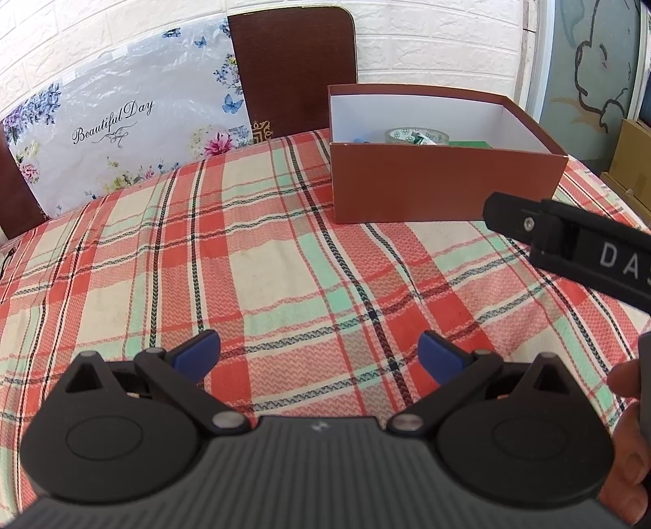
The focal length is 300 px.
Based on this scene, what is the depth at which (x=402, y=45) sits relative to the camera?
465 mm

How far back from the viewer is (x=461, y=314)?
245 mm

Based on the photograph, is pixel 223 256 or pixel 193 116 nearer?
pixel 223 256

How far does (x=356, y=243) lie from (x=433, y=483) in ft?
0.943

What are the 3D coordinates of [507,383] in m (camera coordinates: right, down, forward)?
(0.059, 0.037, 0.075)

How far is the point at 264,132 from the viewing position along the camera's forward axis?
20.01 inches

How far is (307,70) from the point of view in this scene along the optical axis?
1.471ft

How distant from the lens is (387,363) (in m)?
0.223

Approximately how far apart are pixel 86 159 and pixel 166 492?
596 mm

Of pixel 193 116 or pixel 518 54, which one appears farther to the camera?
pixel 518 54

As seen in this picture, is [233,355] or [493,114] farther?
[493,114]

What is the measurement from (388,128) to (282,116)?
0.194 meters

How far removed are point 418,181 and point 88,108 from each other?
1.739 ft

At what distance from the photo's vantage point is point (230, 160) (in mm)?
462

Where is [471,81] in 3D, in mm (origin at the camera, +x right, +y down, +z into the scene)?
(360, -420, 545)

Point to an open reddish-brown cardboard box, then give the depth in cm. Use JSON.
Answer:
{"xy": [444, 187], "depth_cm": 29.3}

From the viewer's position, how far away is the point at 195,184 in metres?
0.427

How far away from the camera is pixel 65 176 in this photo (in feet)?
1.368
